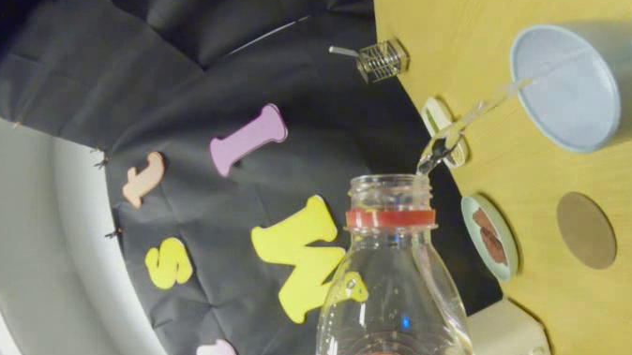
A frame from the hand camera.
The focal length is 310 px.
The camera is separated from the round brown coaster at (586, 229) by 23.6 centimetres.
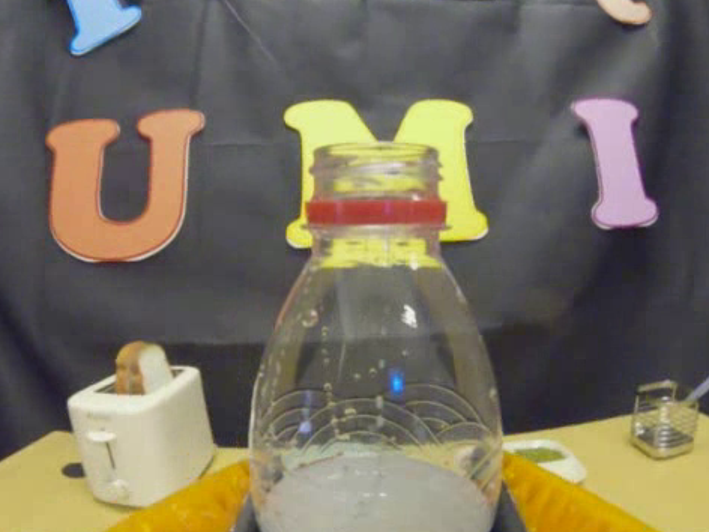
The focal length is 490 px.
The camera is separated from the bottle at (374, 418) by 8.9 centimetres.
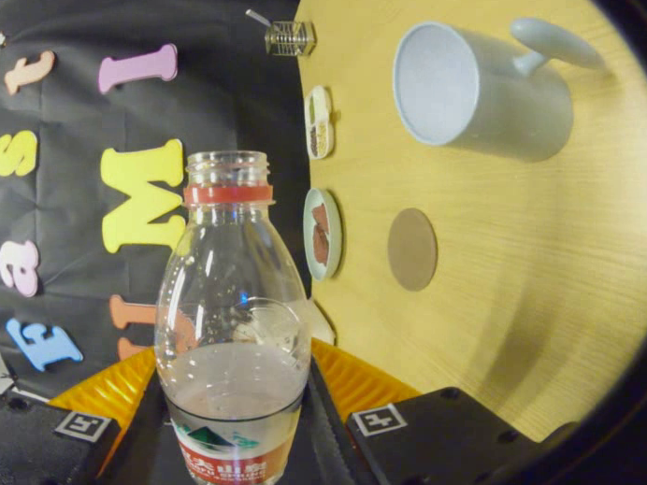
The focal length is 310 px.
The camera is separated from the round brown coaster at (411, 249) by 36.2 centimetres.
